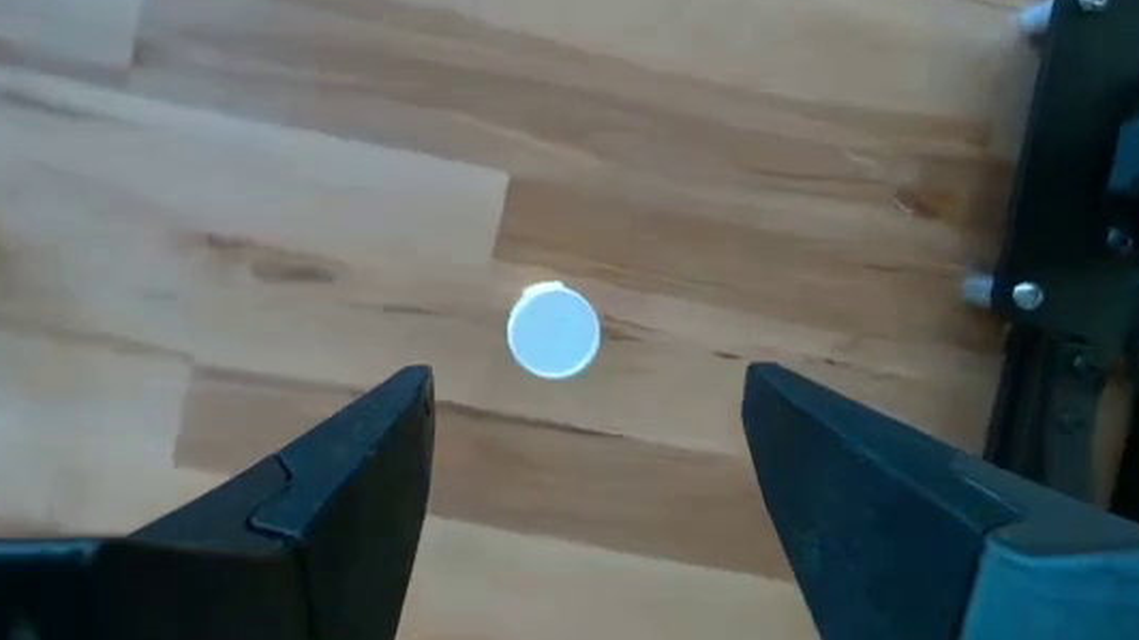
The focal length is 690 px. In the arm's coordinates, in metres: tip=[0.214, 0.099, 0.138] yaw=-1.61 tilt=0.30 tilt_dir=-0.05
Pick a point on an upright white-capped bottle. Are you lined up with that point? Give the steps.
Upright white-capped bottle: at (553, 332)
Going straight down, the gripper lands at: (569, 318)
Error right in the image ~ -0.005 m
Error up in the image ~ -0.004 m
Image right, in the arm's axes = (cos(yaw), sin(yaw)) = (cos(-1.61), sin(-1.61)) = (-0.039, -0.999)
Image up, in the arm's axes = (-sin(yaw), cos(yaw)) = (0.999, -0.039)
Move = error right * image right + error up * image up = -0.005 * (-0.039, -0.999) + (-0.004) * (0.999, -0.039) = (-0.004, 0.005) m
Goal = tip + move = (0.214, 0.099) + (-0.004, 0.005) = (0.210, 0.104) m
Length of the move = sqrt((-0.004)**2 + 0.005**2) = 0.006 m
Lined up (within 0.02 m)? 0.006 < 0.02, so yes
